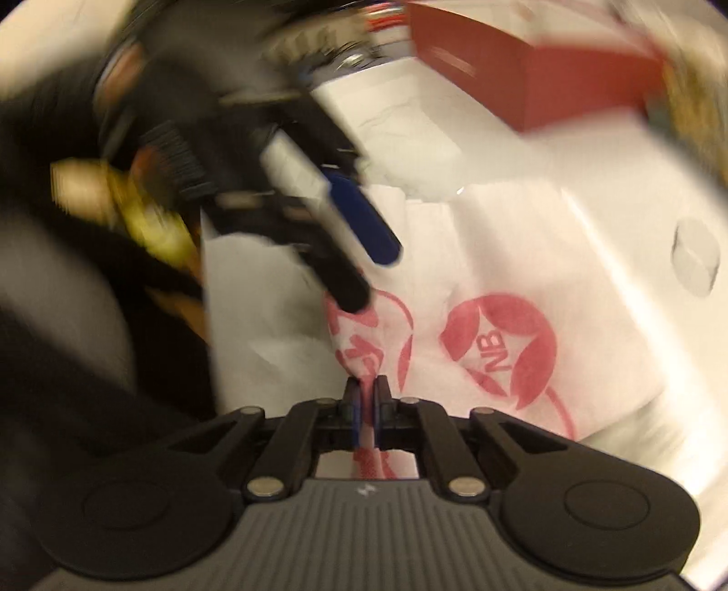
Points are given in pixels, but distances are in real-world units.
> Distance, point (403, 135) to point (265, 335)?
0.266 m
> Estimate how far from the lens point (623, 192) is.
0.253 m
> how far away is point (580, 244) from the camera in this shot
0.231 m
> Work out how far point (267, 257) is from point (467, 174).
0.208 m
